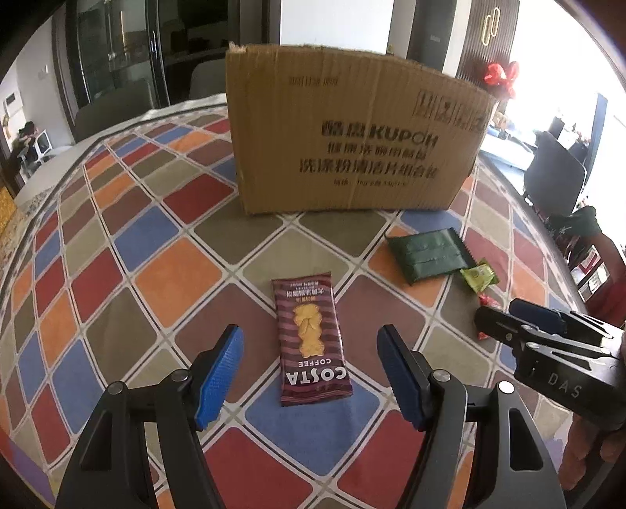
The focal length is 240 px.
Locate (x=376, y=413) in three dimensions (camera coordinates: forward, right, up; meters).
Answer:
(0.132, 0.043, -0.096)

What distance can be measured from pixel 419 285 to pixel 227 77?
21.5 centimetres

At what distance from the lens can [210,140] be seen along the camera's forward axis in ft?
1.063

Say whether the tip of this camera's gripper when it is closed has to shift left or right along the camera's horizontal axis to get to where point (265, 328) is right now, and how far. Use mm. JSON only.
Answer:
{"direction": "left", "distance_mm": 31}

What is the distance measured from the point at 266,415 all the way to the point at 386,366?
8.5 centimetres

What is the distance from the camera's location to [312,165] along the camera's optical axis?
0.181 meters

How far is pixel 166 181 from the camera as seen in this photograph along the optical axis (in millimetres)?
259

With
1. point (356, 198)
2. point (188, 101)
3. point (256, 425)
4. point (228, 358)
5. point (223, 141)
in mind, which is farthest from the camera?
point (188, 101)

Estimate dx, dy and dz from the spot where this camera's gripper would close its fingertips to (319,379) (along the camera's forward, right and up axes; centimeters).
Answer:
(0.8, 0.6, -3.5)

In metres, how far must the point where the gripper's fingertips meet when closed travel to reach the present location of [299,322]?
0.028

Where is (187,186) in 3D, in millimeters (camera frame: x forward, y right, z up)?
(251, -147, 96)

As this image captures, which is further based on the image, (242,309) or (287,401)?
(242,309)

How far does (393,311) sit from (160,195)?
28.2 cm

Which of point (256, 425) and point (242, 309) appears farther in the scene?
point (242, 309)

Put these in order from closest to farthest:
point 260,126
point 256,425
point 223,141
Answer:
point 256,425
point 260,126
point 223,141

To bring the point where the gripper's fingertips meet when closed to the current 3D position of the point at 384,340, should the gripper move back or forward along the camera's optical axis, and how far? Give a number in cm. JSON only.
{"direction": "back", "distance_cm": 2.7}

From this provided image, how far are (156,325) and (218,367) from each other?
111 mm

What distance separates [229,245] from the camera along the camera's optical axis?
0.203 metres

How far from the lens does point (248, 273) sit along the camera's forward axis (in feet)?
0.617

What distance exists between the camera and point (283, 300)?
0.547 ft

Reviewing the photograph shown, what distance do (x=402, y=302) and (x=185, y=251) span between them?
0.191m

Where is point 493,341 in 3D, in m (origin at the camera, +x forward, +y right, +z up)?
(0.160, 0.162, -0.066)

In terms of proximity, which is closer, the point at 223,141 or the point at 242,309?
the point at 242,309

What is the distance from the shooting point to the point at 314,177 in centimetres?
19.1

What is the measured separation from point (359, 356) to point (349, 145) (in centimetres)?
15.6

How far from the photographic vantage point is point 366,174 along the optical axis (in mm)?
193

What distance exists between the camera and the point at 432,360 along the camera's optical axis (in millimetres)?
153
